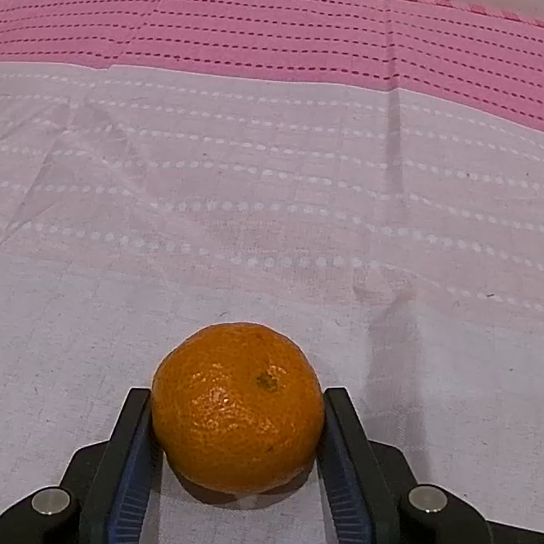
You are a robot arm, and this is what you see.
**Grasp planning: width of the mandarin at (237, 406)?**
roughly 37mm

